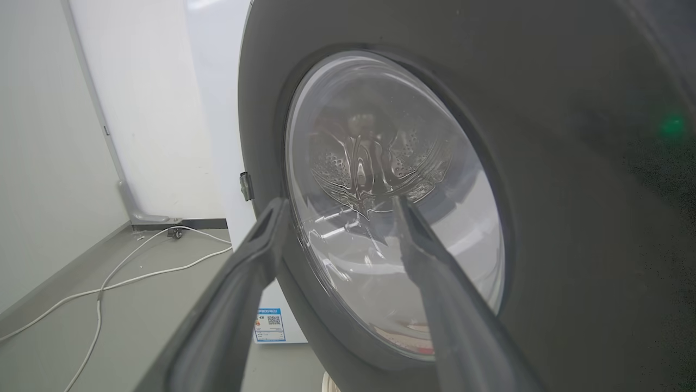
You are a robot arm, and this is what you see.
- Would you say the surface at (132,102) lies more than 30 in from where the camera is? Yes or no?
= Yes
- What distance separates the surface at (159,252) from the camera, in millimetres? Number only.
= 1044
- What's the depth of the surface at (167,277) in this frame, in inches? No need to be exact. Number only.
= 36
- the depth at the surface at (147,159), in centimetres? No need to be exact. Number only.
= 106
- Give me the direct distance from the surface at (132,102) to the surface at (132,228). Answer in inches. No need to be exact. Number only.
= 22
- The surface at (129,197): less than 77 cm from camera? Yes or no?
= No
